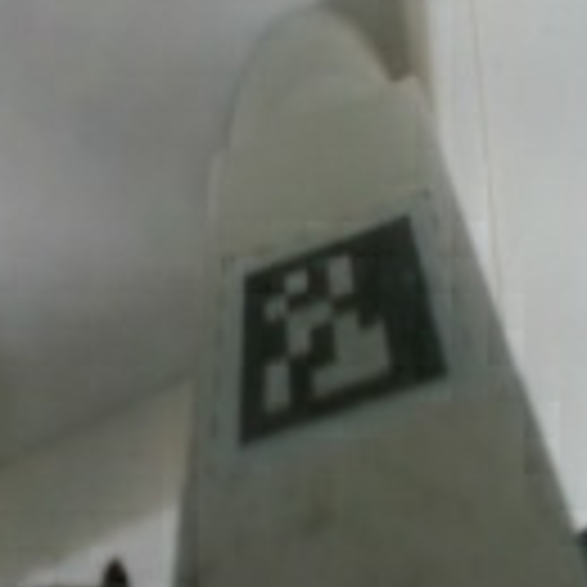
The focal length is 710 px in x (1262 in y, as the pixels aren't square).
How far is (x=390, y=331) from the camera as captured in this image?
0.07 meters

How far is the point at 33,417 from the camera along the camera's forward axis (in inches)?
5.79

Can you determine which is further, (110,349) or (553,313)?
(110,349)

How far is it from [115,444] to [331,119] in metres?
0.07

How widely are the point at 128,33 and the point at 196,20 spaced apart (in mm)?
13

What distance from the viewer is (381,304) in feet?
0.24

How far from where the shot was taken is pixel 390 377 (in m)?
0.07

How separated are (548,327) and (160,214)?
72mm

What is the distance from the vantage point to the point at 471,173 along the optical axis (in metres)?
0.11

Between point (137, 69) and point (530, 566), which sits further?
point (137, 69)

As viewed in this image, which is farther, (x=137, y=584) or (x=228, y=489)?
(x=137, y=584)

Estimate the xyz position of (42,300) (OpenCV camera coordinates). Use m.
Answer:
(-0.050, 0.001, 0.141)

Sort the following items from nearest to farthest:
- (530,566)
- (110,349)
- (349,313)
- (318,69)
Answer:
(530,566) < (349,313) < (318,69) < (110,349)

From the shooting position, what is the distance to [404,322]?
0.07m

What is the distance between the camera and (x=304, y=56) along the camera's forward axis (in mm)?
116

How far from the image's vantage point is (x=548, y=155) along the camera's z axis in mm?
113

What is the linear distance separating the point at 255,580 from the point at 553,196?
0.07m

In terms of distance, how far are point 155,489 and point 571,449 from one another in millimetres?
74

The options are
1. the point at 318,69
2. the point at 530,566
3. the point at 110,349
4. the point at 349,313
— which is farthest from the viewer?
the point at 110,349

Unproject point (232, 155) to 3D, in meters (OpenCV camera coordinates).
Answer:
(-0.009, -0.011, 0.103)

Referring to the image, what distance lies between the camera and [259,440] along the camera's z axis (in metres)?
0.07

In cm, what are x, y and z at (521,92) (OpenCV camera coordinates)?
(3.5, -1.7, 11.0)
